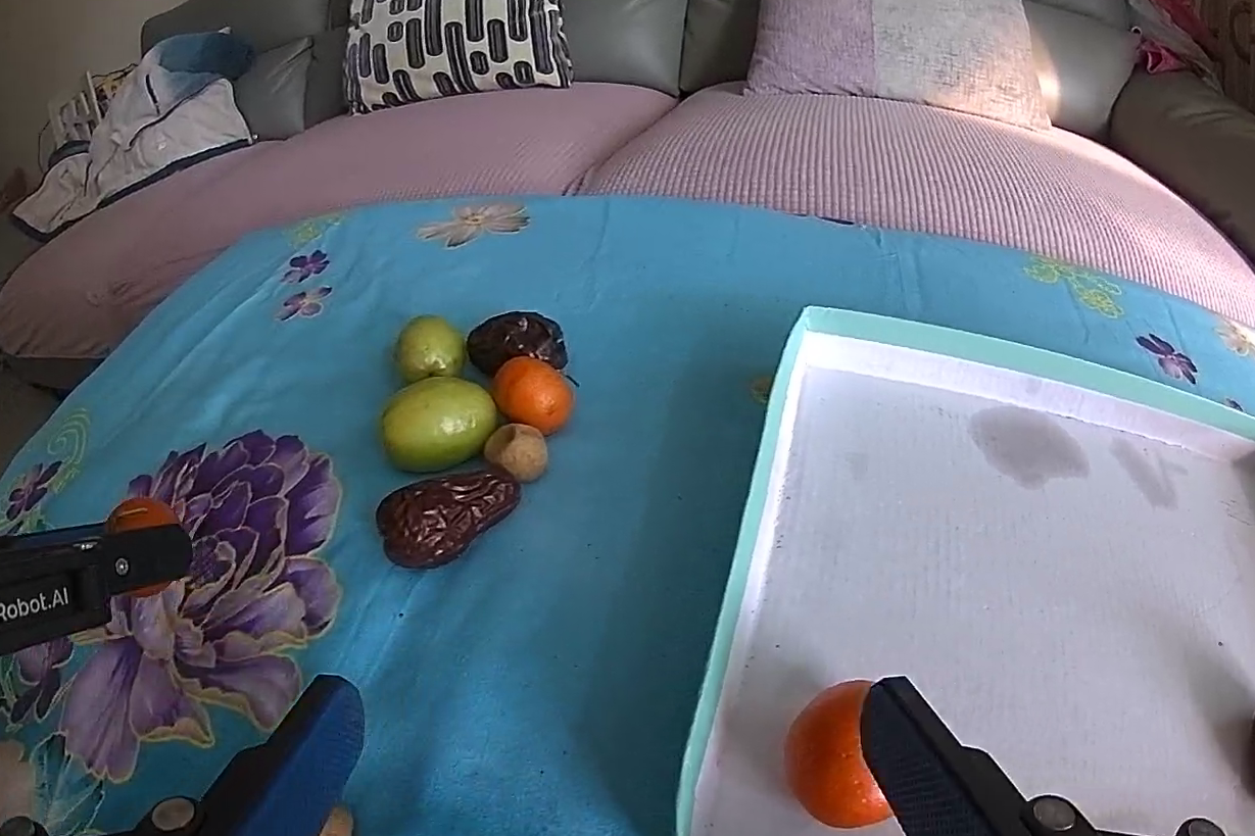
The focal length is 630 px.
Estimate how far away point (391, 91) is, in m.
0.77
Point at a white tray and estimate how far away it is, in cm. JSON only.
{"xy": [1089, 558], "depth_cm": 18.9}
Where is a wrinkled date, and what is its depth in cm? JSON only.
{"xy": [431, 521], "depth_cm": 21.4}
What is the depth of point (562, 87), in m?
0.76
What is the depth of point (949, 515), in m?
0.21
